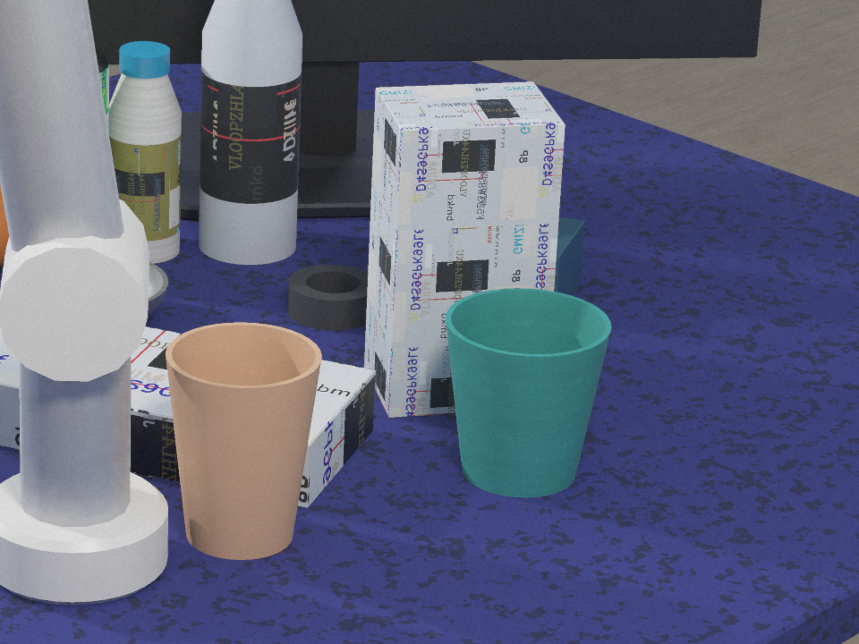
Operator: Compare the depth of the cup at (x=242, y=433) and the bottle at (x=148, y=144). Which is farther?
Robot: bottle
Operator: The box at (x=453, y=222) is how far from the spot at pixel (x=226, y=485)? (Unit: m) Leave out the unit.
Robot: 0.22
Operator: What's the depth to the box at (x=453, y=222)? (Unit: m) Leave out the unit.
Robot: 1.71
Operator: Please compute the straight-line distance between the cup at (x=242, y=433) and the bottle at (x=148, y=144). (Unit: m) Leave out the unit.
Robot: 0.39
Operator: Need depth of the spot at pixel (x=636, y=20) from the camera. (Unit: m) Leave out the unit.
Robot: 2.08
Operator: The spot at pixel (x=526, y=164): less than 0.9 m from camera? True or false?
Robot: false
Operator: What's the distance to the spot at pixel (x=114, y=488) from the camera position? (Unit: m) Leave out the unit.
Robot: 1.55
